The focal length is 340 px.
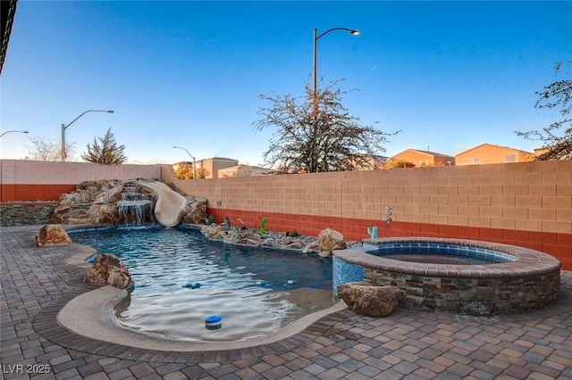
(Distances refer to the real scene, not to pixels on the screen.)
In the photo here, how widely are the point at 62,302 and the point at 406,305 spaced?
453cm

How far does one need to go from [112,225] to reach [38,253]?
8311 mm

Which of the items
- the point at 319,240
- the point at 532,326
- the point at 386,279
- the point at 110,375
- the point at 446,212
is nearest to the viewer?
the point at 110,375

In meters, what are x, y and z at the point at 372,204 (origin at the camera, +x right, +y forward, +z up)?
(2.48, 9.66, -0.42)

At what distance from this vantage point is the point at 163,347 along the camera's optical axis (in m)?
3.16

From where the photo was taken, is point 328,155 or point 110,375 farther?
point 328,155

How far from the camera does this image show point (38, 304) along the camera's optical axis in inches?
175

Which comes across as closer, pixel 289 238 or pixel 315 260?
pixel 315 260

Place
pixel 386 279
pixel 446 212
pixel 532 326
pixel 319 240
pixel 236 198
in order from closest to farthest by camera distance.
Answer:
1. pixel 532 326
2. pixel 386 279
3. pixel 446 212
4. pixel 319 240
5. pixel 236 198

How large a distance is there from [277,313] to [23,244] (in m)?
8.56

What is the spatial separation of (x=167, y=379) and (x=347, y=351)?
155 centimetres

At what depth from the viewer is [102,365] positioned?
2801 millimetres

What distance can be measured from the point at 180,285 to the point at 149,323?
1.94 meters

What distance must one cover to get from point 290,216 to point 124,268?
6.91 metres

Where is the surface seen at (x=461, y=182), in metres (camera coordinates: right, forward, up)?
(4.03, 7.70, 0.17)

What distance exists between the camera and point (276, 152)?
52.5 ft

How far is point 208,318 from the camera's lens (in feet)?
14.3

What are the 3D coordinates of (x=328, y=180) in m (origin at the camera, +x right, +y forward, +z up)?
(1.41, 11.12, 0.31)

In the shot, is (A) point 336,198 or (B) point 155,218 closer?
(A) point 336,198

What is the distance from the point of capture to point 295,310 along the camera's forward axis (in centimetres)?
502

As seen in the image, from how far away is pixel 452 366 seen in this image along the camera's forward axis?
9.12 feet

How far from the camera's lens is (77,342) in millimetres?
3234

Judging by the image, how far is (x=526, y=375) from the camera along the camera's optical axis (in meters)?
2.62
